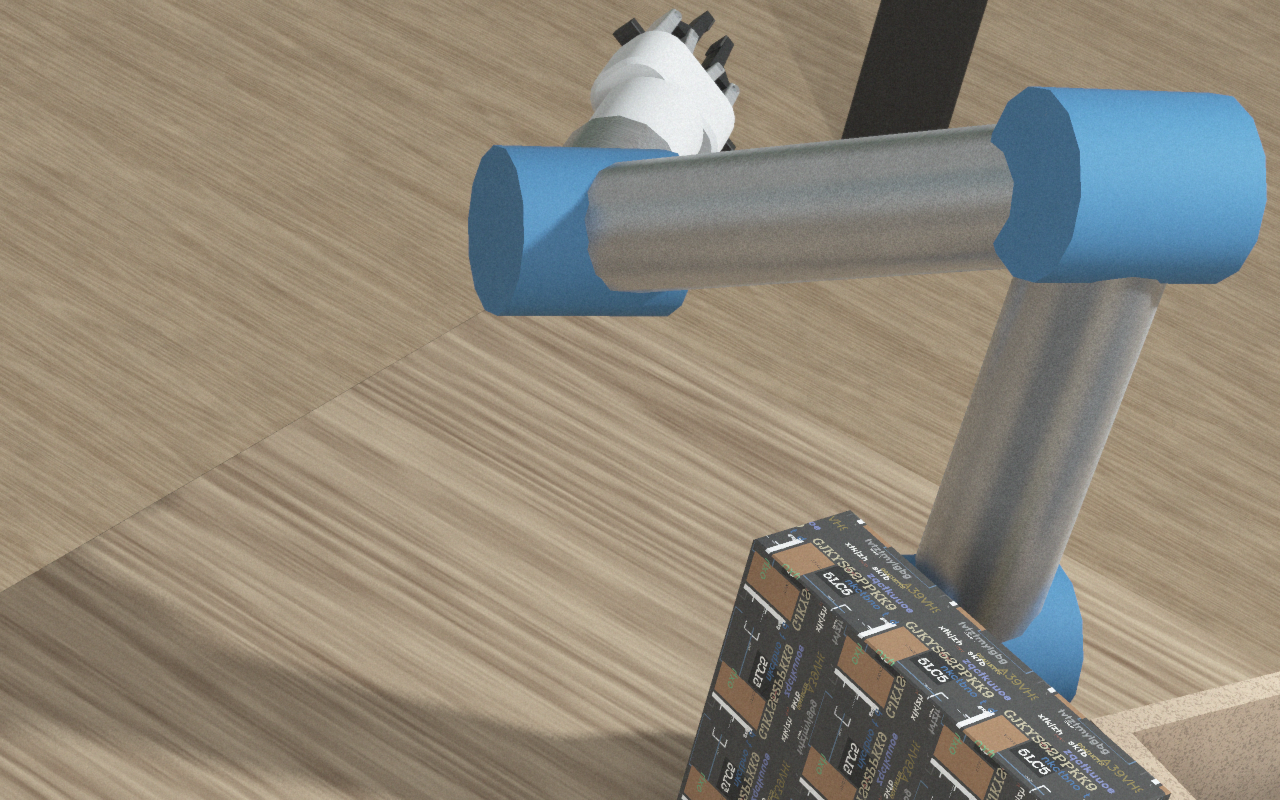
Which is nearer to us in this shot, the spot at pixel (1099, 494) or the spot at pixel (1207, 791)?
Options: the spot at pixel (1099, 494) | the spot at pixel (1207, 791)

the spot at pixel (1207, 791)

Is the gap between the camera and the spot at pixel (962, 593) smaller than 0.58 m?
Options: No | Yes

No

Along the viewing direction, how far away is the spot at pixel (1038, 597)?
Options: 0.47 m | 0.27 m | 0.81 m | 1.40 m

1.40 m

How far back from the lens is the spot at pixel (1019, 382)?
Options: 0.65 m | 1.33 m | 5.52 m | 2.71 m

1.33 m

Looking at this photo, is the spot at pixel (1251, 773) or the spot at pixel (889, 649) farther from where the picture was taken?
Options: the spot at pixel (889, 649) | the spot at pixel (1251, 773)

the spot at pixel (1251, 773)

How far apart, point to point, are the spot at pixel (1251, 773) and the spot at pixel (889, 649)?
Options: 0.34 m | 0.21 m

0.34 m

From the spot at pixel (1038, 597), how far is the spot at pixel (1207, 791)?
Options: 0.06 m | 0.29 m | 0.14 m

0.14 m

